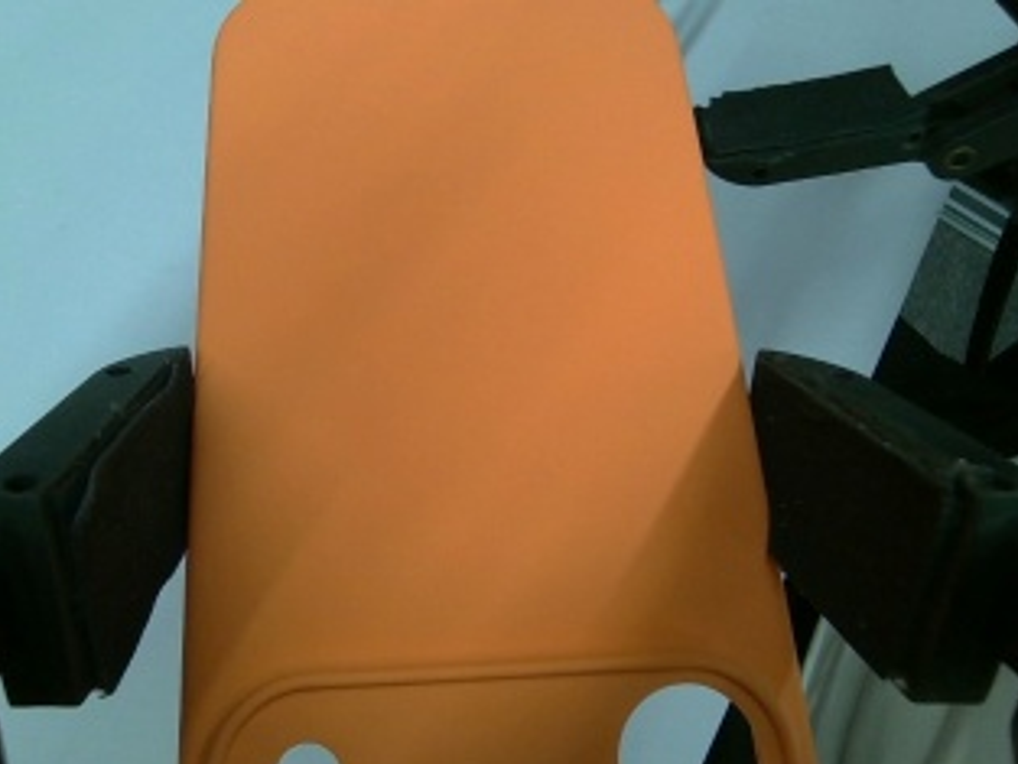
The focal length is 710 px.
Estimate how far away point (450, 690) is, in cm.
8.3
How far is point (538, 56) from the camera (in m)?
0.104
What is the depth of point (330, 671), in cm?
8.3
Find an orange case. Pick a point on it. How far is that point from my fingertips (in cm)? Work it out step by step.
Where the fingertips would meet: pixel (488, 403), depth ≈ 11.2 cm
Orange case: pixel (479, 564), depth ≈ 8.6 cm
Forward = object depth - fingertip depth = 8.6 - 11.2 = -2.6 cm
Right of the fingertips ≈ -0.3 cm
Down from the fingertips ≈ 1.9 cm
Total distance = √(forward² + right² + down²) = √((-2.6)² + (-0.3)² + 1.9²) = 3.2 cm
